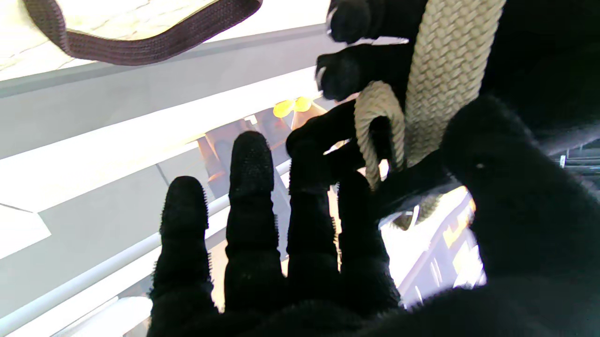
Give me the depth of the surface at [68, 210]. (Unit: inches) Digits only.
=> 12.1
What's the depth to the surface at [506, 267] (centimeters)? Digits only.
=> 5.2
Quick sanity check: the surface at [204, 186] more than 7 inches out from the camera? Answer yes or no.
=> Yes
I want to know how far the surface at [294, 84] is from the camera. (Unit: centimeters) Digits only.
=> 52.1
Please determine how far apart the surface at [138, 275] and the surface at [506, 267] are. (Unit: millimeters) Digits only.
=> 402
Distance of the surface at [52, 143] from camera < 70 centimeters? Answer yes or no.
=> Yes
